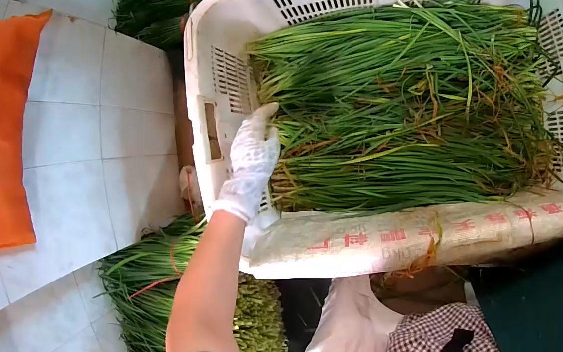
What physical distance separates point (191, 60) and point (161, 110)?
0.419 m

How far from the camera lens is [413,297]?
2.253 feet

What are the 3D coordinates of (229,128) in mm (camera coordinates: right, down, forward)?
(-98, -88, 556)

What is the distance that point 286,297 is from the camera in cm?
89.2

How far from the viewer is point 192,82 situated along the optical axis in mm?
468

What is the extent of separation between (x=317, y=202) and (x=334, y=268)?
0.807ft

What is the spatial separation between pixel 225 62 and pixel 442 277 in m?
0.746

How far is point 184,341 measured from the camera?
0.283 metres

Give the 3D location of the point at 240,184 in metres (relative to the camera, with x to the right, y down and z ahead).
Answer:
(-0.056, 0.011, 0.413)

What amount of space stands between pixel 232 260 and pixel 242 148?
0.160m

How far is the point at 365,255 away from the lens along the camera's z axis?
39.2 cm

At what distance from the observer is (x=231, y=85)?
57.8 centimetres

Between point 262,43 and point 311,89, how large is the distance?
149 millimetres

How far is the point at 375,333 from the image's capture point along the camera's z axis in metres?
0.449

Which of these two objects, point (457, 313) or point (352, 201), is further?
point (352, 201)

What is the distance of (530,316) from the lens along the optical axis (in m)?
0.301

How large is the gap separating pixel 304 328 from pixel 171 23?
1.016 meters

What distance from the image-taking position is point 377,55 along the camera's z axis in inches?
21.41

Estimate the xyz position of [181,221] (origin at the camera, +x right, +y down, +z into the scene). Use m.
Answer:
(-0.252, 0.102, 0.726)
